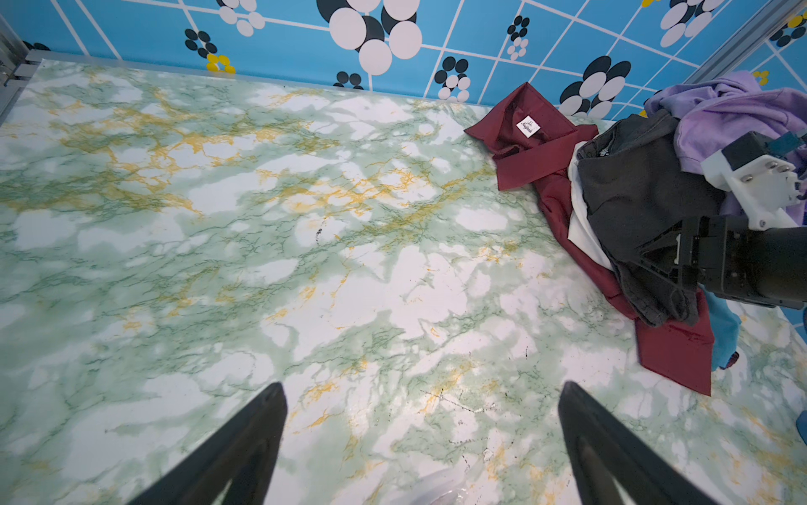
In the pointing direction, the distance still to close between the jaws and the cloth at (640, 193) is 30cm.
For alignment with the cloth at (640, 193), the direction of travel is right.
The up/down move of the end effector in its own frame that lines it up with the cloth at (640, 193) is 4cm down.
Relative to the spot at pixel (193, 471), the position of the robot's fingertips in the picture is higher.
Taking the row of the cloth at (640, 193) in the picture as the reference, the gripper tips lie below it.
